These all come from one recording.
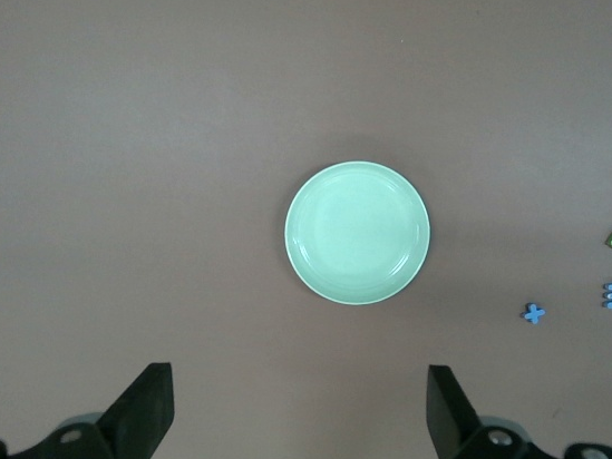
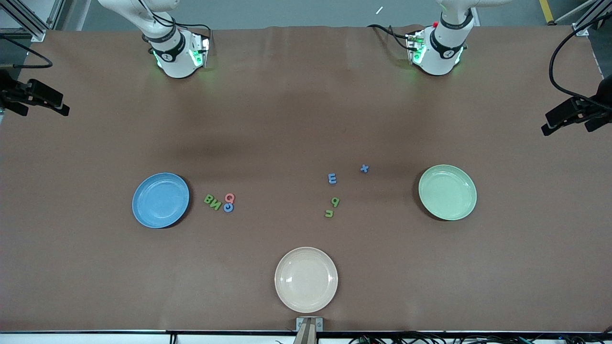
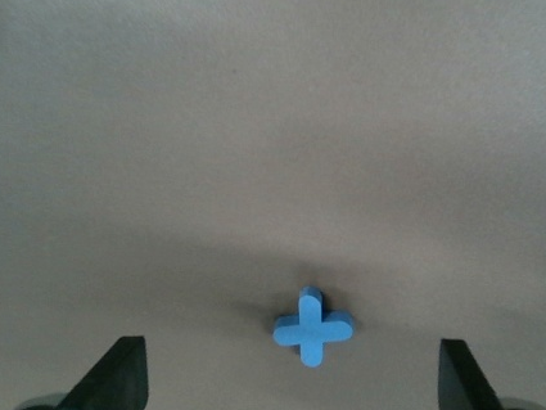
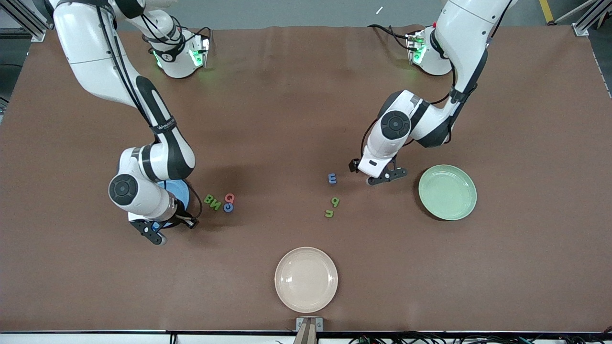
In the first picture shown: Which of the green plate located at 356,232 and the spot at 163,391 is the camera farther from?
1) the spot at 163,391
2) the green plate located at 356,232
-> 2
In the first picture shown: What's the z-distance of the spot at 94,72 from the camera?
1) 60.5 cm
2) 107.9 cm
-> 1
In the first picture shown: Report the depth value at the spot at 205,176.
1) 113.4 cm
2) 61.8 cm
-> 2
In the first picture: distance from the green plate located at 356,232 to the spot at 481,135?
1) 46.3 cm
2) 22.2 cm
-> 2
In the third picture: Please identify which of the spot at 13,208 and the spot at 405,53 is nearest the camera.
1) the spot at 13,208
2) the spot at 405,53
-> 2
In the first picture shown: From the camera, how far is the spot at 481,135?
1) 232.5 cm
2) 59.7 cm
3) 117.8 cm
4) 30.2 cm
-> 2
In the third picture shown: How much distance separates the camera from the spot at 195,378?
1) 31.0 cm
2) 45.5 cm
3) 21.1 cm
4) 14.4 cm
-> 3
